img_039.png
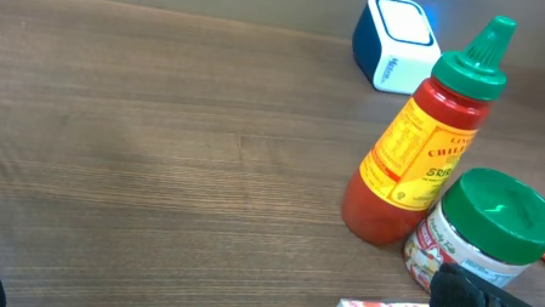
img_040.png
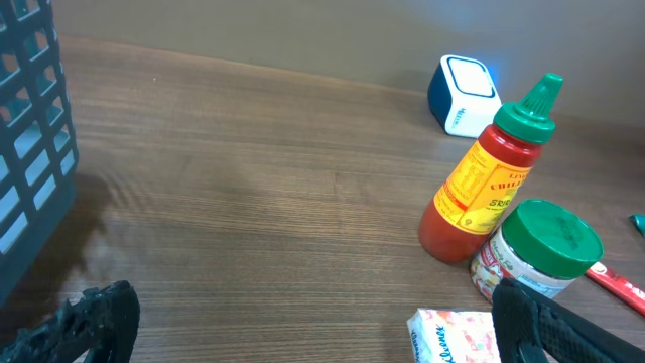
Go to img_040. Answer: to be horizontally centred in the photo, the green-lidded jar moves left.
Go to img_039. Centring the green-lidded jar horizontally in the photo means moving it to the left.
